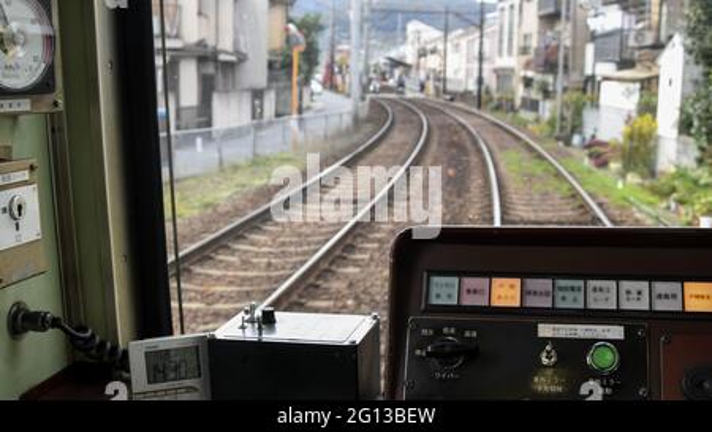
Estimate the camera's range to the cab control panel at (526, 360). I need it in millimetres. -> ~1107 millimeters
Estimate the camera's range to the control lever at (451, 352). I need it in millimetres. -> ~1101 millimeters
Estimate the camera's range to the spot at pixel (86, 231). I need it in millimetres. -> ~1236 millimeters
